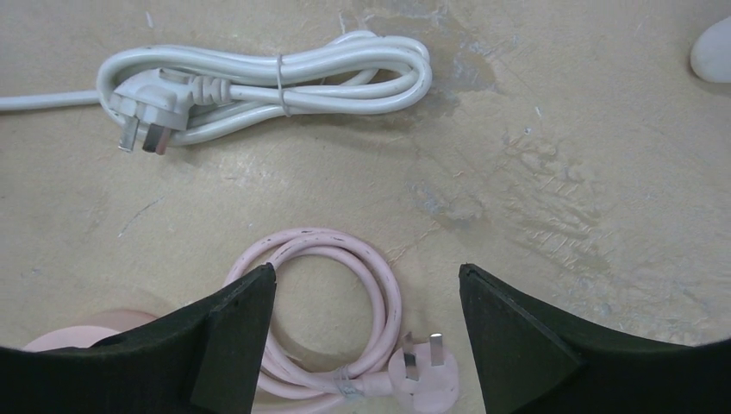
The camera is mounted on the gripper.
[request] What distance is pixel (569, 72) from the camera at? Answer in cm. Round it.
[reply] 22cm
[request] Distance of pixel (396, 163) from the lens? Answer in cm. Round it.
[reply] 22cm
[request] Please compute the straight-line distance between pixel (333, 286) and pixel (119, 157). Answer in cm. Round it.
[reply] 15cm
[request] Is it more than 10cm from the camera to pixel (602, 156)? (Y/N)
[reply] Y
